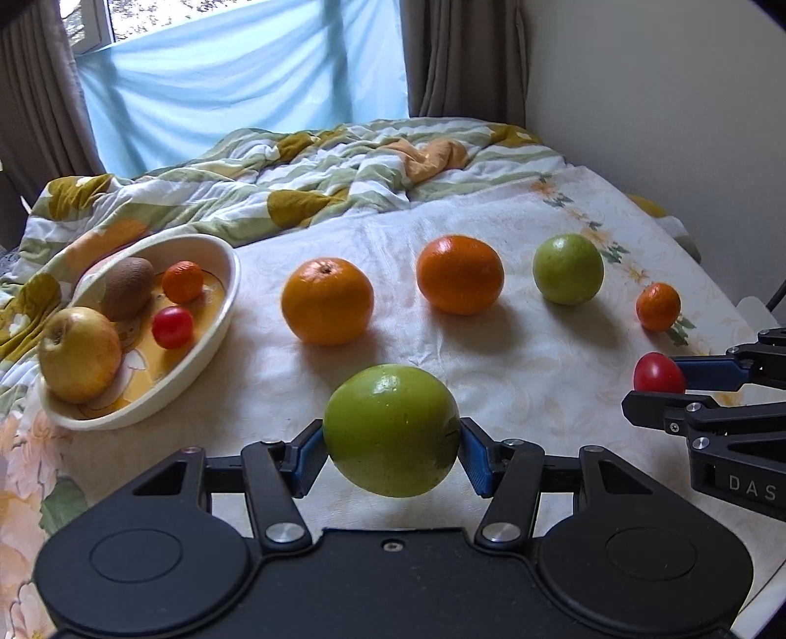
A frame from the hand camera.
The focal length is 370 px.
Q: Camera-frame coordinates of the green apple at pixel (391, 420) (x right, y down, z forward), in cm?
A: -0.1, 2.5, 11.8
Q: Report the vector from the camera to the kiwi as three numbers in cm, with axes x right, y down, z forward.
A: -21.3, -5.1, 23.7
